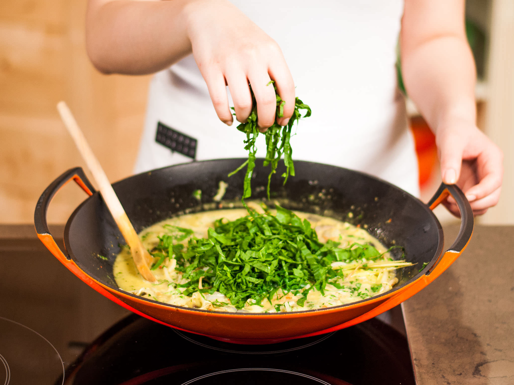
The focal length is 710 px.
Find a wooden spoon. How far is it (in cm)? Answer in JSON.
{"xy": [108, 195], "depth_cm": 68.6}
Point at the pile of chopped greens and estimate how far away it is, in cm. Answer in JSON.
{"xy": [258, 258], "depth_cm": 65.2}
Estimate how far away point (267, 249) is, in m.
0.66
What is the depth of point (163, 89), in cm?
90.4
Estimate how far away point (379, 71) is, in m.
0.89
